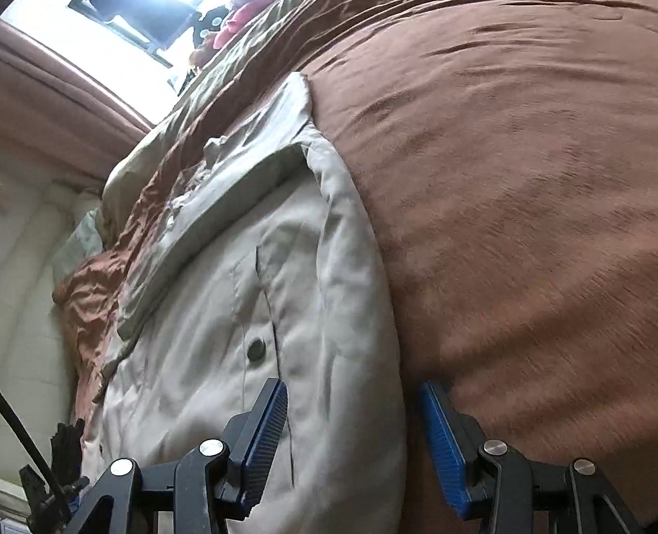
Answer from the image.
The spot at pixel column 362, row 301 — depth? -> 12.9 cm
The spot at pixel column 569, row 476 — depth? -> 5.3 cm
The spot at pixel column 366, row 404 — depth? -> 10.8 cm
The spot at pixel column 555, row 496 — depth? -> 5.2 cm
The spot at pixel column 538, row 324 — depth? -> 9.9 cm
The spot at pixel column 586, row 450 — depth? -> 6.8 cm
